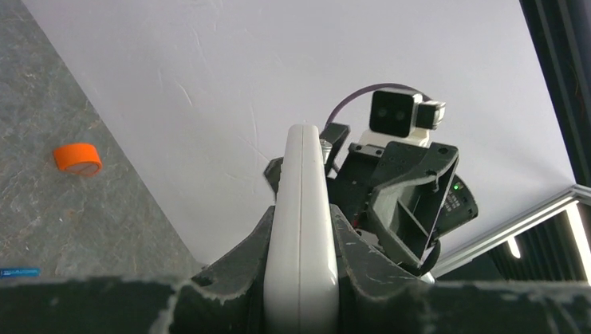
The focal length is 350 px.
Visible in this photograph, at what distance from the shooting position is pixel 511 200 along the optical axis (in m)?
0.86

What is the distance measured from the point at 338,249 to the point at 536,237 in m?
4.24

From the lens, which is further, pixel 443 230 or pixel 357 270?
pixel 443 230

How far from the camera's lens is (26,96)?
0.52m

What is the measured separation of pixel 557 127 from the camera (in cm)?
82.8

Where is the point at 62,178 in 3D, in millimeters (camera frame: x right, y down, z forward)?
(-333, 16, 501)

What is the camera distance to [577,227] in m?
2.73

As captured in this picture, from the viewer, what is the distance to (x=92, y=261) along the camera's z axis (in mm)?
473

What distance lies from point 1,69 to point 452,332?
64.9cm

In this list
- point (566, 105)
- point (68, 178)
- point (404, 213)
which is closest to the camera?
point (404, 213)

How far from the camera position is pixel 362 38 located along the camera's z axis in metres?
0.75

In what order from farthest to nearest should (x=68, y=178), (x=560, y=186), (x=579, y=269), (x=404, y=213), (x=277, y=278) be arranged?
(x=579, y=269) > (x=560, y=186) > (x=68, y=178) > (x=404, y=213) > (x=277, y=278)

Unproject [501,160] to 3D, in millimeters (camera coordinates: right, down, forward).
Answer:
(513, -16, 835)

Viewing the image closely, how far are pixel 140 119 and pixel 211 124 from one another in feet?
0.48

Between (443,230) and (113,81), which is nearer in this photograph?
(443,230)

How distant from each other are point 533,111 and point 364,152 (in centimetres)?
73.0

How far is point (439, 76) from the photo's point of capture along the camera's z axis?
2.545 feet

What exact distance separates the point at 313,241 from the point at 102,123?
0.73 m

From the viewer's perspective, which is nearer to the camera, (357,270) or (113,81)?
(357,270)

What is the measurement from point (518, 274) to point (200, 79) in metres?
4.72

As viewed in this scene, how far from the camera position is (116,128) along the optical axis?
73.4 cm

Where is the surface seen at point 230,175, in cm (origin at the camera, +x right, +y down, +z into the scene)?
(-14.7, 2.0, 78.5)

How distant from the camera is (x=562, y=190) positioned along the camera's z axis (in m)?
0.87
